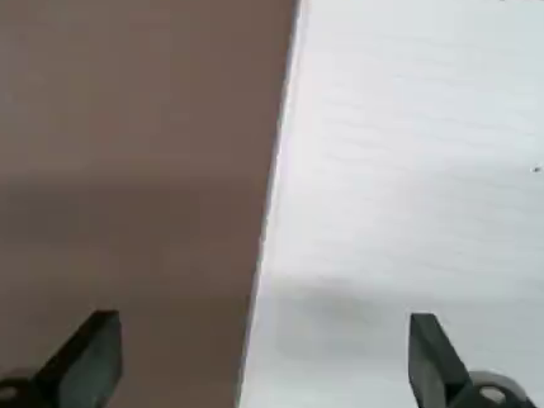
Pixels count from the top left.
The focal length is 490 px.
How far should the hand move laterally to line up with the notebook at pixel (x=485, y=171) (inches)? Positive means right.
3.6
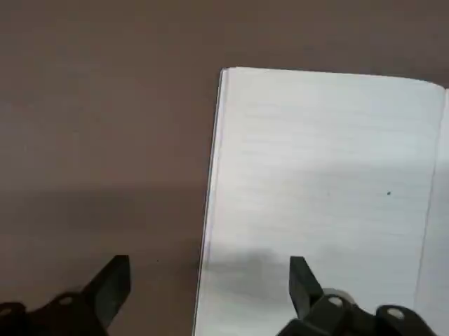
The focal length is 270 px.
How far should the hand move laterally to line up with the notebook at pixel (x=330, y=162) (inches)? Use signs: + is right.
3.0
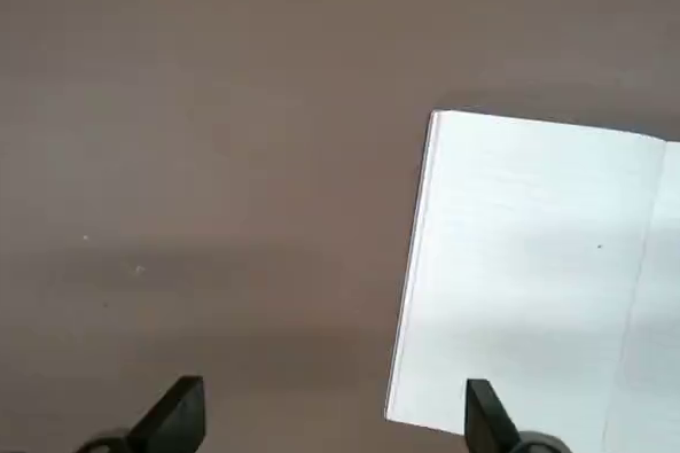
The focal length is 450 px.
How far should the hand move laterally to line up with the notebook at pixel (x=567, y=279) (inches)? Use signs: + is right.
5.4
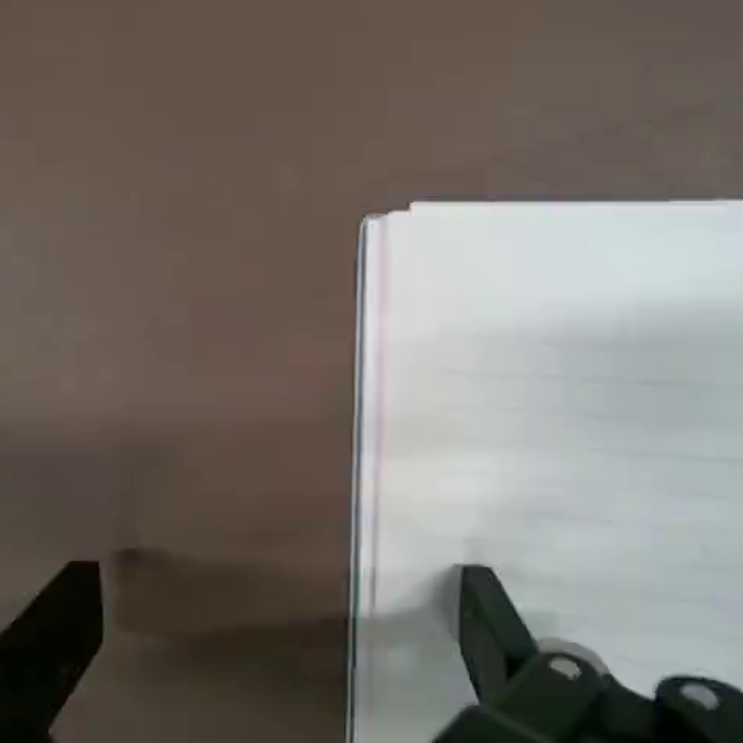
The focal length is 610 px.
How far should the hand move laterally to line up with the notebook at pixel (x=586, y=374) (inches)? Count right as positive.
2.8
